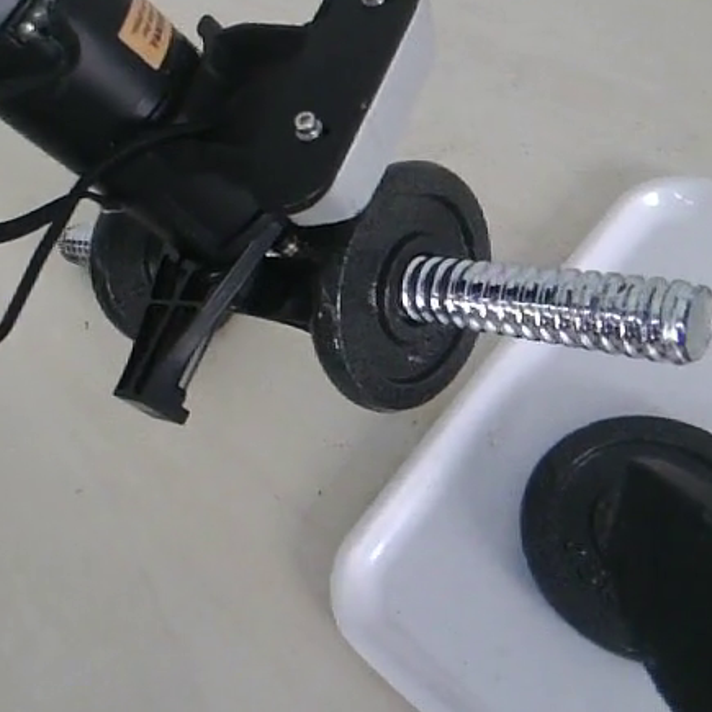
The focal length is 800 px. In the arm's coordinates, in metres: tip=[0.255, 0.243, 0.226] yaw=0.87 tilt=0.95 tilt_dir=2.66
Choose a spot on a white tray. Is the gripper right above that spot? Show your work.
White tray: at (441, 606)
Where the gripper would land: (436, 705)
Error right in the image: about 0.005 m
Error up in the image: about 0.036 m
Image right, in the arm's axes = (cos(yaw), sin(yaw)) = (cos(0.87), sin(0.87)) = (0.645, 0.764)
Image up, in the arm's axes = (-sin(yaw), cos(yaw)) = (-0.764, 0.645)
Move = error right * image right + error up * image up = 0.005 * (0.645, 0.764) + 0.036 * (-0.764, 0.645) = (-0.024, 0.027) m
Goal = tip + move = (0.255, 0.243) + (-0.024, 0.027) = (0.231, 0.270) m
Length of the move = sqrt((-0.024)^2 + 0.027^2) = 0.036 m
Lined up (within 0.02 m)? 0.036 >= 0.02, so no
